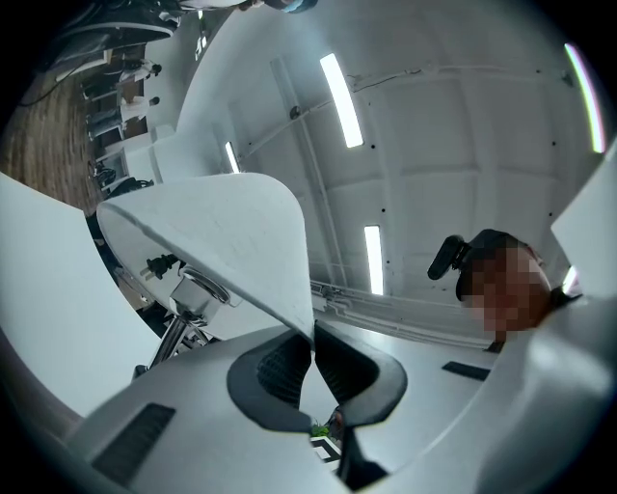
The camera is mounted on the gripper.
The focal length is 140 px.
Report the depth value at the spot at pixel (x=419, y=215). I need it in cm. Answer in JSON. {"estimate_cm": 202.3}
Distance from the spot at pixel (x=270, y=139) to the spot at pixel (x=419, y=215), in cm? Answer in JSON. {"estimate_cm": 304.5}
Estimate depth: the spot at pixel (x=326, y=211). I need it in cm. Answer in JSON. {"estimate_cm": 283.6}
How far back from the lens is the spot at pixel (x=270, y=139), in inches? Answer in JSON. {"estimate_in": 95.0}
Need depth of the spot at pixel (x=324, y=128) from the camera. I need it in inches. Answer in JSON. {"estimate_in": 82.2}
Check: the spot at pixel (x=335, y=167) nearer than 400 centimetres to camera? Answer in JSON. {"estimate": true}
